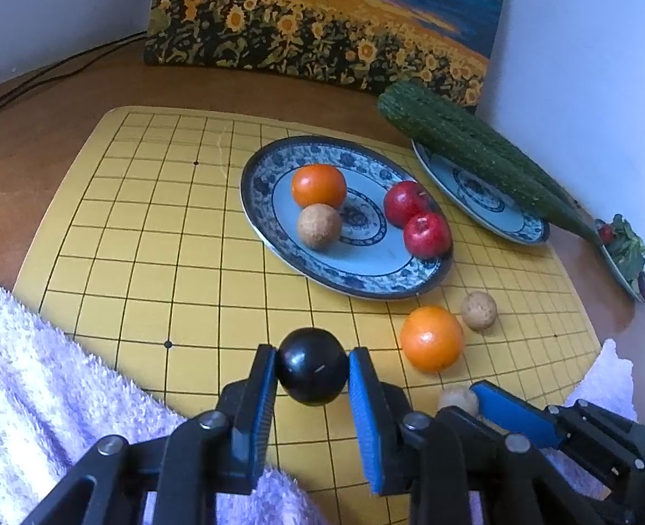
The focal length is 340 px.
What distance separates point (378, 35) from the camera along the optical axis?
0.370 m

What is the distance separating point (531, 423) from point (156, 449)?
6.39 inches

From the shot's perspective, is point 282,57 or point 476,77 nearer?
point 282,57

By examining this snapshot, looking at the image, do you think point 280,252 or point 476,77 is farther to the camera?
point 476,77

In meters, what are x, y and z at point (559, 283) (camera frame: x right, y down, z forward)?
(0.243, 0.020, 0.284)

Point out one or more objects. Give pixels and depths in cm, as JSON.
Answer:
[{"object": "yellow grid mat", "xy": [147, 234], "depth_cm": 17.1}, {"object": "black round fruit", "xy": [313, 372], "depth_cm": 11.0}]

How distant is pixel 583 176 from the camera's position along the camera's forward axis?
0.461 meters

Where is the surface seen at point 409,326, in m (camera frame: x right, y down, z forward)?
(0.044, 0.032, 0.164)

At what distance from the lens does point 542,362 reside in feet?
0.686

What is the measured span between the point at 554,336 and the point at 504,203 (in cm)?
15.9

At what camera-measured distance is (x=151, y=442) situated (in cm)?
7.1

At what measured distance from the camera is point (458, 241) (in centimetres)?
26.0

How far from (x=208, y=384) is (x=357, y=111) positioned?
33.4cm

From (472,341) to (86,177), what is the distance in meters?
0.276

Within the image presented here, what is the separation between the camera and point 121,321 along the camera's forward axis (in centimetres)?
13.7

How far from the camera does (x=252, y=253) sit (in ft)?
0.614

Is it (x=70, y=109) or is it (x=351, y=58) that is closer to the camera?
(x=70, y=109)

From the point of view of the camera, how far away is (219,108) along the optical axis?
0.925 ft
